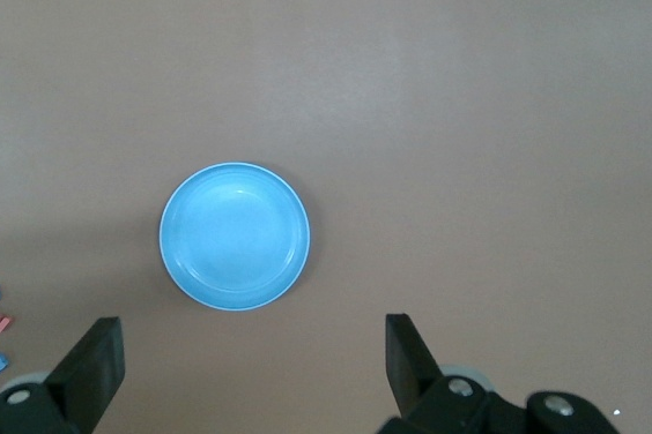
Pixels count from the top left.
how far left-right is the blue plate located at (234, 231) relative to the hand
Use centimeters. Digits only. Count right as positive. -> -5.4
How far ahead of the fingertips is the blue plate, measured along the gripper's pointing direction? Use centimeters. Digits only. -> 43.6
